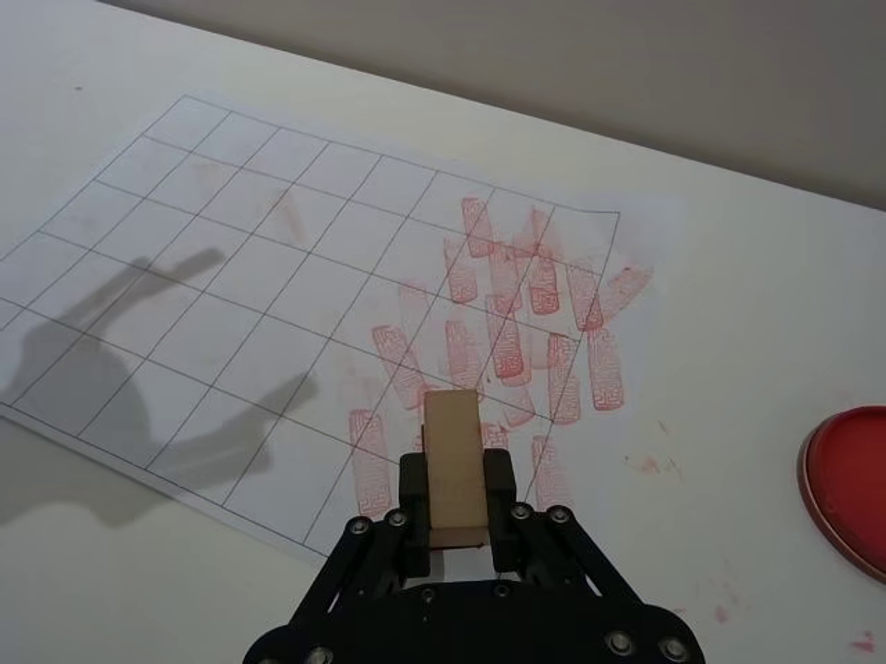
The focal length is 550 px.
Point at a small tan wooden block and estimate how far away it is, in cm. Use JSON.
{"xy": [453, 443], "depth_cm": 16.7}
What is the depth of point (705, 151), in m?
0.302
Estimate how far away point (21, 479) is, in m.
0.197
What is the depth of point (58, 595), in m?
0.178
